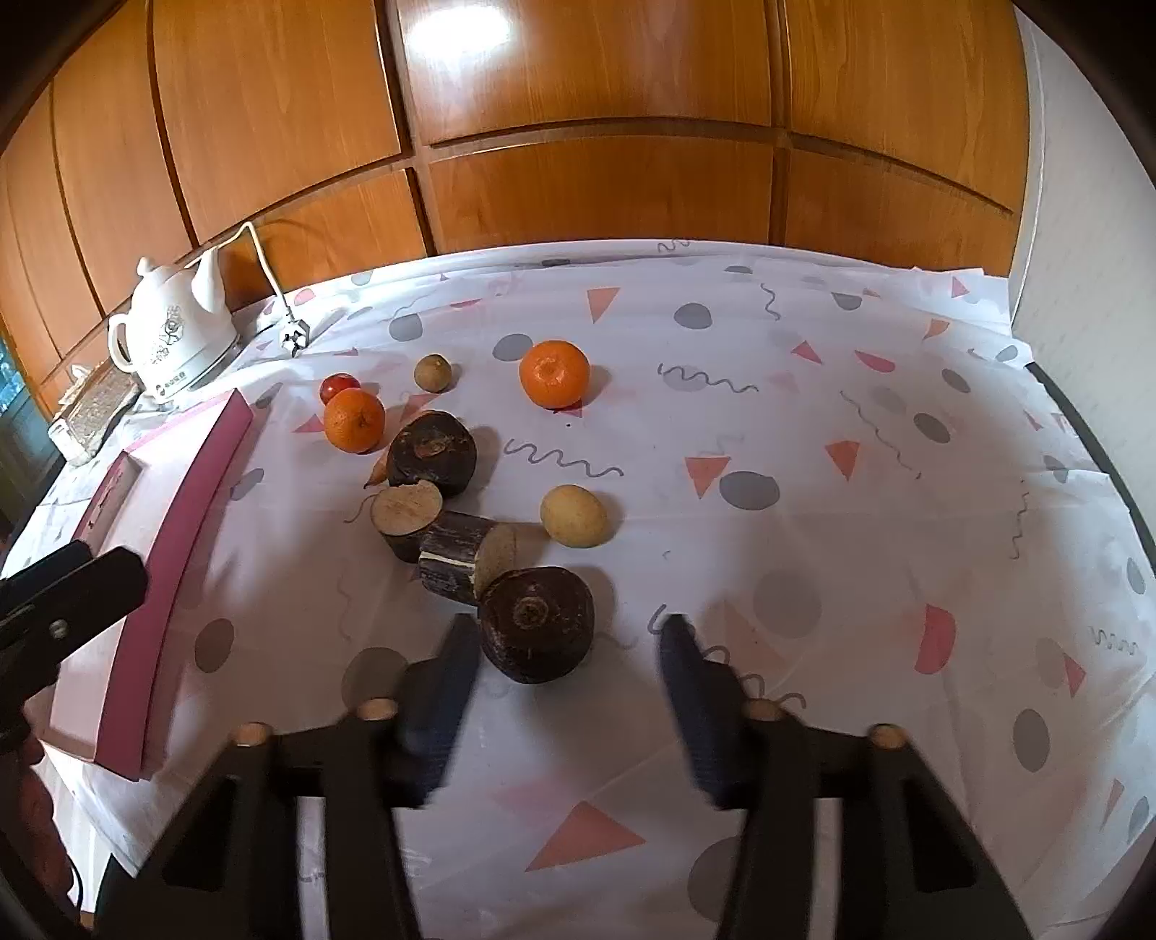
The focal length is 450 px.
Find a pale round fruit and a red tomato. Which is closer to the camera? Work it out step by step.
Pale round fruit: at (576, 520), depth ≈ 18.1 cm
Red tomato: at (343, 379), depth ≈ 27.8 cm
Comparison: 18.1 < 27.8
Closer to the camera: pale round fruit
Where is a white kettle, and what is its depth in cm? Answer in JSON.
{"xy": [202, 334], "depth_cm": 36.8}
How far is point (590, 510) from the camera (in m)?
0.182
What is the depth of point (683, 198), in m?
0.371
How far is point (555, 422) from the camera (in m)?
0.254
